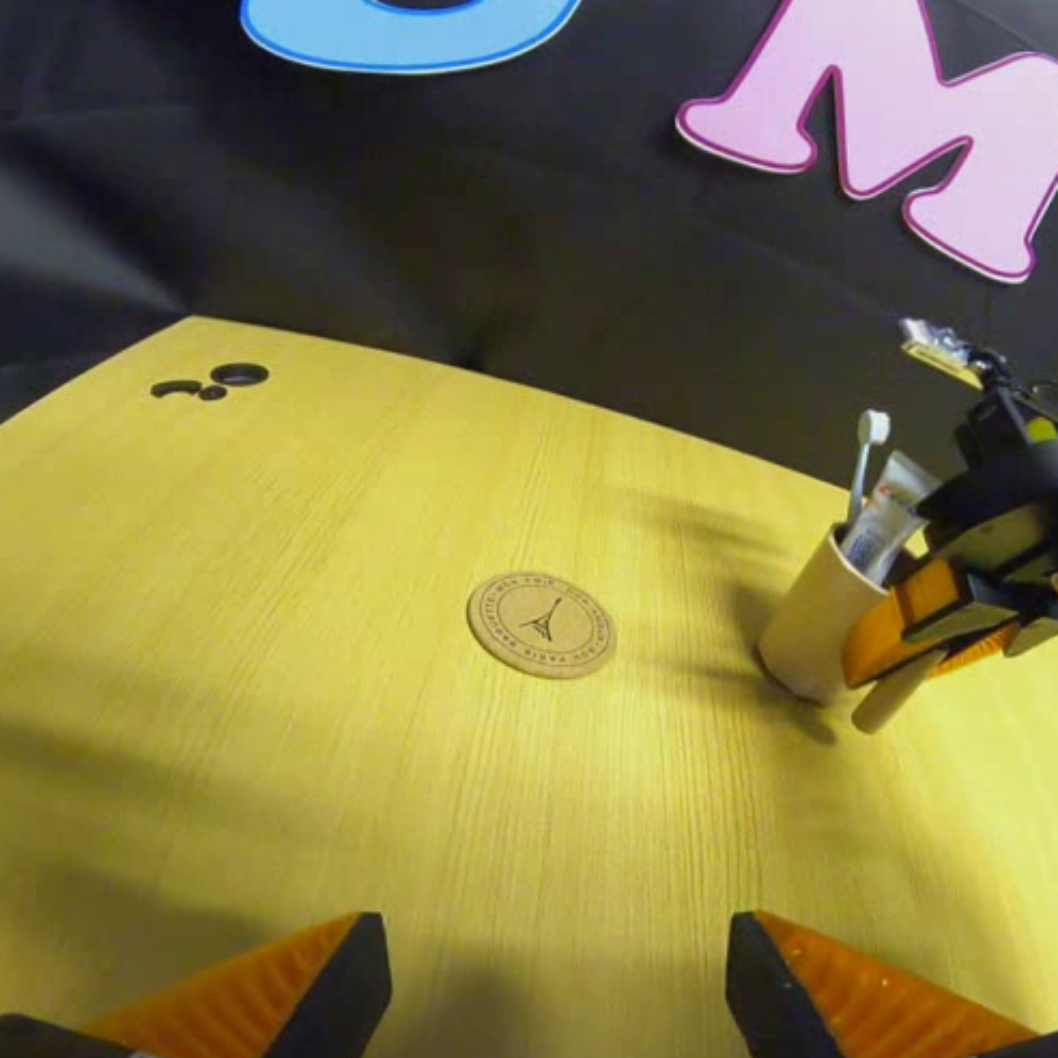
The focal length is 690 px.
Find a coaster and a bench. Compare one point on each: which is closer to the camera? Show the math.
Coaster: at (540, 624), depth ~ 38.8 cm
Bench: at (160, 693), depth ~ 27.1 cm
Depths: 27.1 < 38.8
Answer: bench
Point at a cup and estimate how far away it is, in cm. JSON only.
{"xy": [807, 620], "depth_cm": 38.9}
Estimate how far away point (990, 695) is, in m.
0.487
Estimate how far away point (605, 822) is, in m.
0.299
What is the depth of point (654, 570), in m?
0.467
